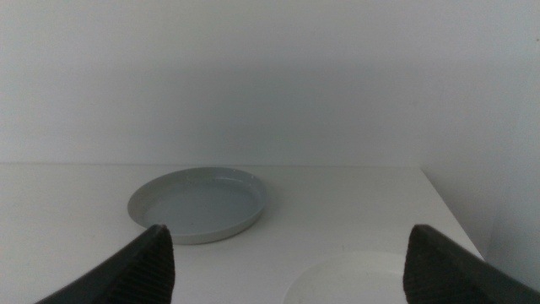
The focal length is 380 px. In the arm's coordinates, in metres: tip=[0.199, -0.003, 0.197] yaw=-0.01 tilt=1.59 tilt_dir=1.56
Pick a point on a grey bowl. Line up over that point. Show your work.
Grey bowl: pixel (199, 203)
Spot straight below the gripper: below the picture
Error right in the picture ≈ -0.112 m
Error up in the picture ≈ 0.392 m
Picture right, in the arm's axes = (cos(yaw), sin(yaw)) = (cos(-0.01), sin(-0.01)) = (1.000, -0.010)
Picture up, in the arm's axes = (-sin(yaw), cos(yaw)) = (0.010, 1.000)
Move = error right * picture right + error up * picture up = -0.112 * (1.000, -0.010) + 0.392 * (0.010, 1.000) = (-0.108, 0.393) m
Target = tip + move = (0.199, -0.003) + (-0.108, 0.393) = (0.091, 0.390) m
Distance to move = sqrt((-0.108)^2 + 0.393^2) = 0.408 m
Lined up already (within 0.02 m)? 0.408 >= 0.02, so no
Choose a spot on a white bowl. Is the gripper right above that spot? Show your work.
White bowl: pixel (350, 278)
Spot straight below the gripper: below the picture
Error right in the picture ≈ 0.073 m
Error up in the picture ≈ 0.231 m
Picture right, in the arm's axes = (cos(yaw), sin(yaw)) = (cos(-0.01), sin(-0.01)) = (1.000, -0.010)
Picture up, in the arm's axes = (-sin(yaw), cos(yaw)) = (0.010, 1.000)
Move = error right * picture right + error up * picture up = 0.073 * (1.000, -0.010) + 0.231 * (0.010, 1.000) = (0.075, 0.230) m
Target = tip + move = (0.199, -0.003) + (0.075, 0.230) = (0.274, 0.227) m
Distance to move = sqrt(0.075^2 + 0.230^2) = 0.242 m
Lined up (within 0.02 m)? 0.242 >= 0.02, so no
